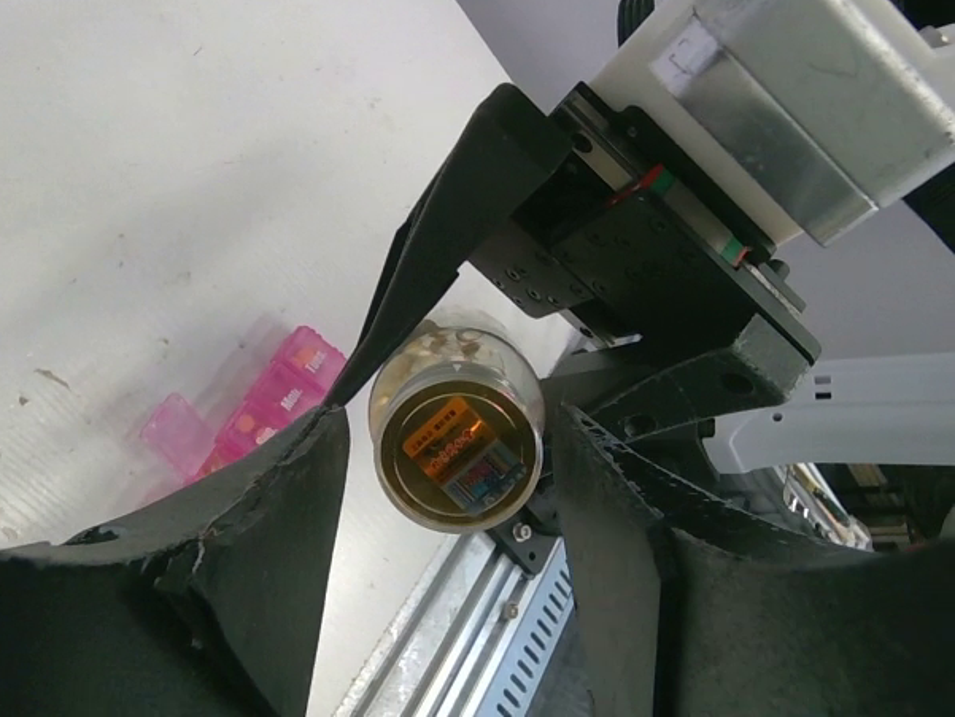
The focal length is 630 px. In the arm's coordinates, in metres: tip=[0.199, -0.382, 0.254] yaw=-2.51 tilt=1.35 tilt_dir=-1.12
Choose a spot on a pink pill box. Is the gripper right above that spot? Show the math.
Pink pill box: pixel (307, 366)
Going straight down, the gripper lands at: (447, 417)
Error right in the picture ≈ 0.057 m, after correcting for the viewing angle (in raw pixels, the point is left of the landing spot)
Error up in the picture ≈ 0.087 m
Picture right, in the arm's axes = (cos(yaw), sin(yaw)) = (cos(-2.51), sin(-2.51)) = (-0.807, -0.590)
Picture up, in the arm's axes = (-sin(yaw), cos(yaw)) = (0.590, -0.807)
Move = error right × picture right + error up × picture up = 0.057 × (-0.807, -0.590) + 0.087 × (0.590, -0.807) = (0.005, -0.104) m
Target = tip + move = (0.199, -0.382) + (0.005, -0.104) = (0.204, -0.486) m
Distance to move = √(0.005² + (-0.104)²) = 0.104 m
Lined up (within 0.02 m)? 0.104 ≥ 0.02, so no
